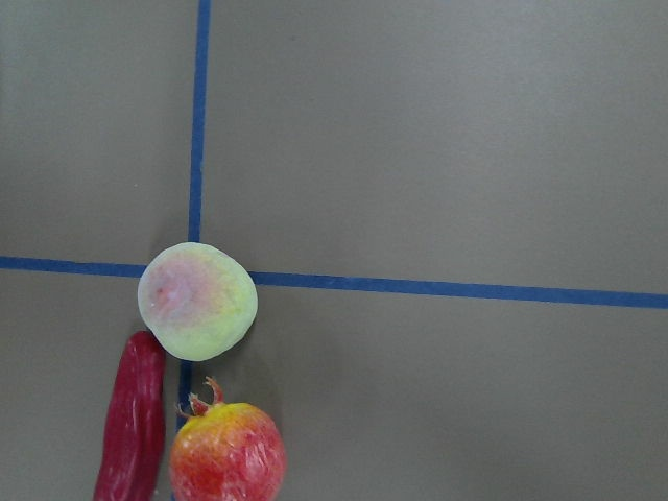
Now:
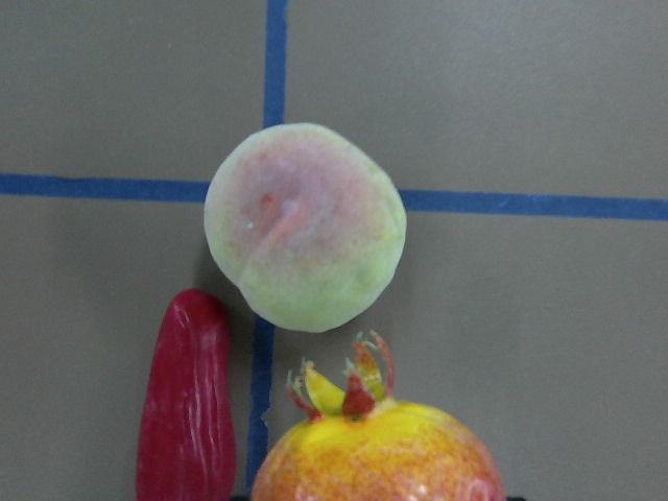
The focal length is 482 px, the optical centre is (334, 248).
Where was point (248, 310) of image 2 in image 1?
hidden
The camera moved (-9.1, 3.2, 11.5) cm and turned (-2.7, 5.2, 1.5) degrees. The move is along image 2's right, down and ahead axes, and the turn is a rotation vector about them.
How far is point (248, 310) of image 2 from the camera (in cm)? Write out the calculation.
In image 1: hidden, so can't triangulate
Depth ≈ 22.8 cm
